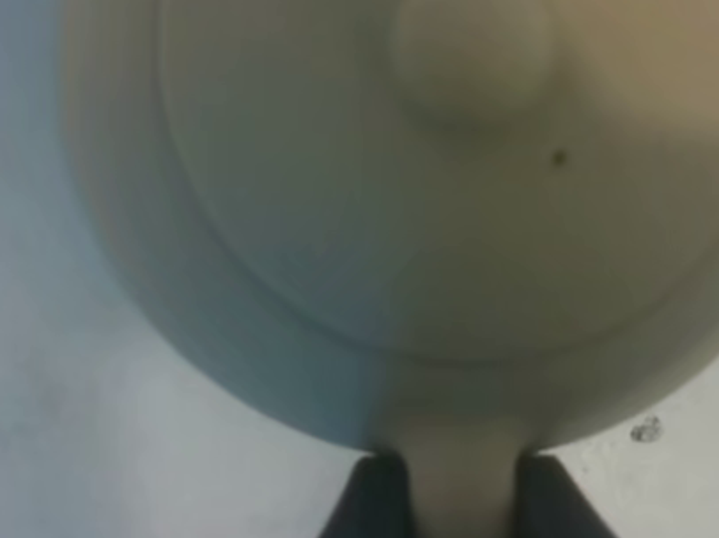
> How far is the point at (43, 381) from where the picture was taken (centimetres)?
19.7 centimetres
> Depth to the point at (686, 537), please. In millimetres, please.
199 millimetres
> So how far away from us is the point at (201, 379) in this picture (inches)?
7.7 inches
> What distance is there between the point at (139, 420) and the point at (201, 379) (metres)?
0.014 metres
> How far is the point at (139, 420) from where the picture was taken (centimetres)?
19.8 centimetres
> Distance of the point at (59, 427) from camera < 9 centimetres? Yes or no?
no
